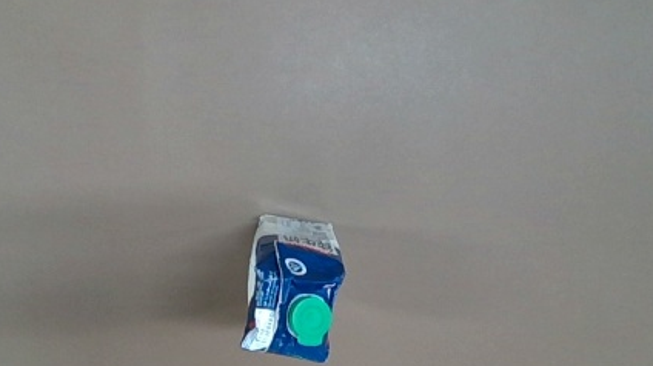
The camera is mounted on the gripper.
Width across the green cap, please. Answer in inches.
About 1.2 inches.
